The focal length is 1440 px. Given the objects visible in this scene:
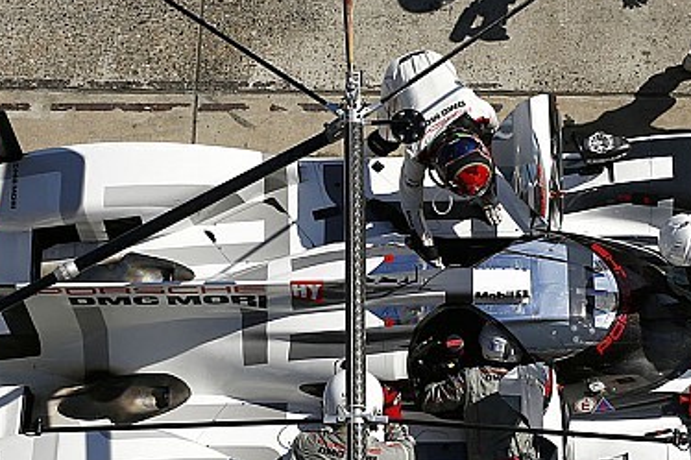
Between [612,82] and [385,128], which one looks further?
[612,82]

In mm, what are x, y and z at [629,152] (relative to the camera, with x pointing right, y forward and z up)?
(1534, 7769, 419)

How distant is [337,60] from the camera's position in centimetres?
925

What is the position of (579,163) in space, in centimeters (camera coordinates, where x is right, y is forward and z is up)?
(127, 782, 36)

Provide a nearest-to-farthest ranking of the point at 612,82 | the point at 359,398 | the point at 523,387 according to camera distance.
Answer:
the point at 359,398, the point at 523,387, the point at 612,82

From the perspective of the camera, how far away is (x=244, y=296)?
6.94m

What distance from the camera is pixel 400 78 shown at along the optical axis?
7.43 meters

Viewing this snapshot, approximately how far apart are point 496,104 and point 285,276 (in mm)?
2654

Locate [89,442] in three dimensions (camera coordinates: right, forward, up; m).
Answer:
(-1.22, 6.88, -1.01)

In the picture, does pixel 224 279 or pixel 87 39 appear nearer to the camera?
pixel 224 279

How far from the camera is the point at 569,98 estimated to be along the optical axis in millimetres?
9127

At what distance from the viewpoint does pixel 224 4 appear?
9.47 meters

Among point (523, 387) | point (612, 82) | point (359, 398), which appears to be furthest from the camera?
point (612, 82)

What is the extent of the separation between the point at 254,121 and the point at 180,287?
236 cm

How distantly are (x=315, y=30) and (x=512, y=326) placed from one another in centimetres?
313

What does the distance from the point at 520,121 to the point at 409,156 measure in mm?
654

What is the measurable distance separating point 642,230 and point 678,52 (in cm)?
217

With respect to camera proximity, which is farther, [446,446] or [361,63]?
[361,63]

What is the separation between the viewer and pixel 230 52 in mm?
9300

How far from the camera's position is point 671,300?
23.6ft

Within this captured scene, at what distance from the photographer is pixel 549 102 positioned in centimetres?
741

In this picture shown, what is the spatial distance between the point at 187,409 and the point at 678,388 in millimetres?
2430

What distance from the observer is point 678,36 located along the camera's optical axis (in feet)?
30.6
